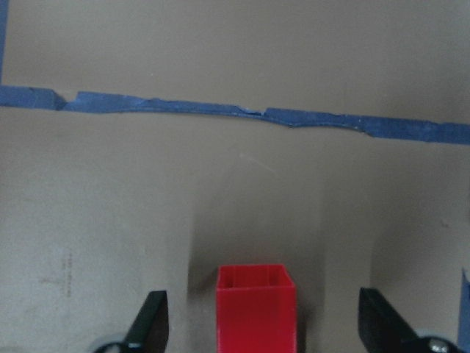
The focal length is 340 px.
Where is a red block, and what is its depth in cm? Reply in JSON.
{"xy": [257, 301], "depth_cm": 13.1}
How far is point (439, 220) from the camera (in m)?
0.164
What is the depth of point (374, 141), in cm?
16.3
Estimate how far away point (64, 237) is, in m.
0.161
